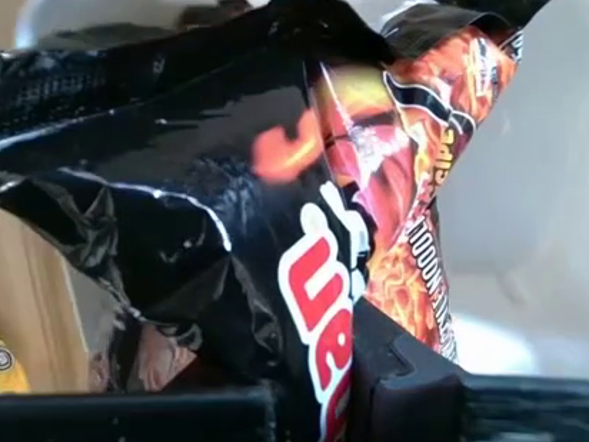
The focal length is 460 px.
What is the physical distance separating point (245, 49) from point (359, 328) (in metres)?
0.050

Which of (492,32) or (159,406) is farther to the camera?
(492,32)

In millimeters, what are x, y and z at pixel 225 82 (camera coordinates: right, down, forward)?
(-11, -22, 72)

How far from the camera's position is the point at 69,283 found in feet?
0.784

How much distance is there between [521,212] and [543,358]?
0.087 m

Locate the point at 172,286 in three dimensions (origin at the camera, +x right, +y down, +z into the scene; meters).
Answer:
(-0.017, 0.009, 0.062)

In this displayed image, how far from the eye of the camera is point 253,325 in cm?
6.1

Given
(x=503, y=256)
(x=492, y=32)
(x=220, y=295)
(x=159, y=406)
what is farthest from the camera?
(x=503, y=256)

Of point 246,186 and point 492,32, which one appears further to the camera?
point 492,32

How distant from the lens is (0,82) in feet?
0.224

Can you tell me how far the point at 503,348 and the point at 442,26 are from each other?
19.8 centimetres

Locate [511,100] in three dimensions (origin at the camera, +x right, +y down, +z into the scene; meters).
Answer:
(0.087, -0.048, 0.194)

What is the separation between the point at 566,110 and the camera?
0.195 m

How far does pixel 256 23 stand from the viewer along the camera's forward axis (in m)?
0.079

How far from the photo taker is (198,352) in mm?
64

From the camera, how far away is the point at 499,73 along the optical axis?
10.3 centimetres

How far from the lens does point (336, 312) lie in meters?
0.069

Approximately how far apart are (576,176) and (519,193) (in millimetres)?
23

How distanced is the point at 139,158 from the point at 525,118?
0.592 feet

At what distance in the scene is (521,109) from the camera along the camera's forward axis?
0.640 feet

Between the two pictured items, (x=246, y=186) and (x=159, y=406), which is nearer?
(x=159, y=406)

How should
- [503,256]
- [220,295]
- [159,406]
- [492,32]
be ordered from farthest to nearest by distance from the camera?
[503,256] > [492,32] > [220,295] > [159,406]

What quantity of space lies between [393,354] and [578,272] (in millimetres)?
196
